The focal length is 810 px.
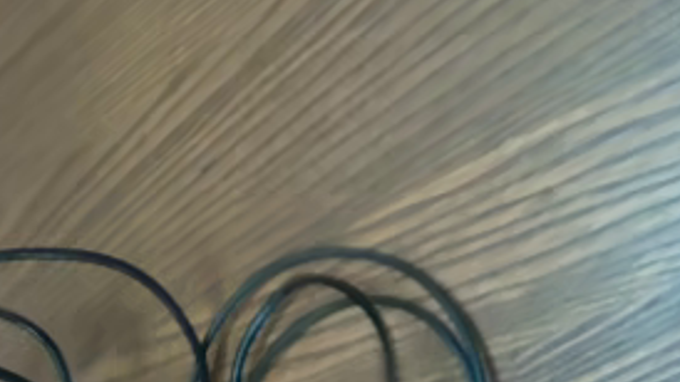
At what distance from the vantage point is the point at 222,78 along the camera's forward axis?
1.325 feet

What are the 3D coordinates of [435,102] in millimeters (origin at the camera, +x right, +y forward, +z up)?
(39, 326, 36)

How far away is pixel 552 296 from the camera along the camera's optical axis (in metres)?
0.289

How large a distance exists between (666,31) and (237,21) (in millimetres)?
211

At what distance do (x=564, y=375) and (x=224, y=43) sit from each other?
0.230 meters

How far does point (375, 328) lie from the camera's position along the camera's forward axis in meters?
0.335

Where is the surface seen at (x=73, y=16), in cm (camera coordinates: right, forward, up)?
(-15.8, 48.7, 10.5)

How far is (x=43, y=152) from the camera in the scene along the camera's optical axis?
0.491 metres

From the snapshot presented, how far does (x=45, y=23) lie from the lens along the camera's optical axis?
0.503 meters

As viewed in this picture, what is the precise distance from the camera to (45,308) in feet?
1.555

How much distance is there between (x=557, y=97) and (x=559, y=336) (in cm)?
8.7

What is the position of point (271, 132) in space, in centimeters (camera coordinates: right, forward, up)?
(-3.1, 38.0, 2.8)

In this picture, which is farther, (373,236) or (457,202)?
(373,236)

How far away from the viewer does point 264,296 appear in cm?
37.3

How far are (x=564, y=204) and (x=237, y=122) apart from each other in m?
0.173

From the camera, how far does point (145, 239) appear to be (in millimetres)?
428

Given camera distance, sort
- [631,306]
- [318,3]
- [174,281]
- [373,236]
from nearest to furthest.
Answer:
[631,306], [373,236], [318,3], [174,281]

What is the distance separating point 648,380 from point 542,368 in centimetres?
3.8

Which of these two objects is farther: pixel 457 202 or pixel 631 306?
pixel 457 202

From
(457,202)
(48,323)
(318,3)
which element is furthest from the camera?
(48,323)

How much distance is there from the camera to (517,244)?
0.299 meters

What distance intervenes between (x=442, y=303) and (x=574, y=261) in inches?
2.20

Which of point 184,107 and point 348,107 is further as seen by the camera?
point 184,107
